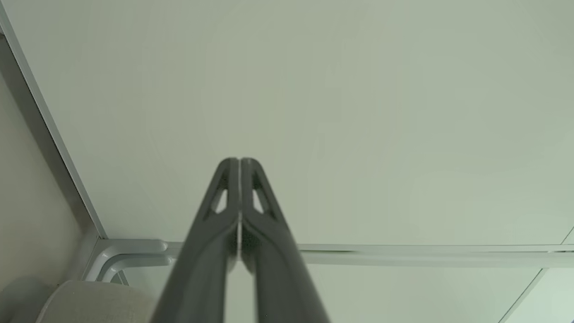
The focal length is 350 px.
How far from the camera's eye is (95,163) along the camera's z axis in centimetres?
68.7

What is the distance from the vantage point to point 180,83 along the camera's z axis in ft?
1.91

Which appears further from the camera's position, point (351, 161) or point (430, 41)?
point (351, 161)

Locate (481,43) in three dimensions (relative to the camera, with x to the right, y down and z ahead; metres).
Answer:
(0.297, -0.182, 0.569)

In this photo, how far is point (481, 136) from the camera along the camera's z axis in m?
0.69

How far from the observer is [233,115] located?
0.63m

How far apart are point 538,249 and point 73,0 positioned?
112.8 centimetres

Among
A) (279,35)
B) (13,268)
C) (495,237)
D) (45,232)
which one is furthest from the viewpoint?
(495,237)

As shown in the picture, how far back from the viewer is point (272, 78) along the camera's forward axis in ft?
1.93

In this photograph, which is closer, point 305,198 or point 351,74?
point 351,74

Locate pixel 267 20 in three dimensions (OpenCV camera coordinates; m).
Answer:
(-0.029, -0.217, 0.523)

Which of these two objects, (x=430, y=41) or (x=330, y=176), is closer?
(x=430, y=41)

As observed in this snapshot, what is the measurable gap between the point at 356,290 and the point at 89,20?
3.019 ft

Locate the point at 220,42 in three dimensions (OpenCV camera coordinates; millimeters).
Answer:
(-105, -192, 540)

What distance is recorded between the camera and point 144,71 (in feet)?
1.84

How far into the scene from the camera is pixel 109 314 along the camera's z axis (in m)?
0.56

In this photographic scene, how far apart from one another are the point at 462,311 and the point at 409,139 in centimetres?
67.2

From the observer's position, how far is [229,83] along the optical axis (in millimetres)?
589

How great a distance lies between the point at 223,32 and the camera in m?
0.53

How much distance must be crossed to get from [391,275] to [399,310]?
0.19 metres

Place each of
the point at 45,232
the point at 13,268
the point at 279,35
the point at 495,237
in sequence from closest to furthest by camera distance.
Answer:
the point at 279,35 → the point at 13,268 → the point at 45,232 → the point at 495,237

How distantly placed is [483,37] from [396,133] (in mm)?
204

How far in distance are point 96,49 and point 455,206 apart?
2.598ft
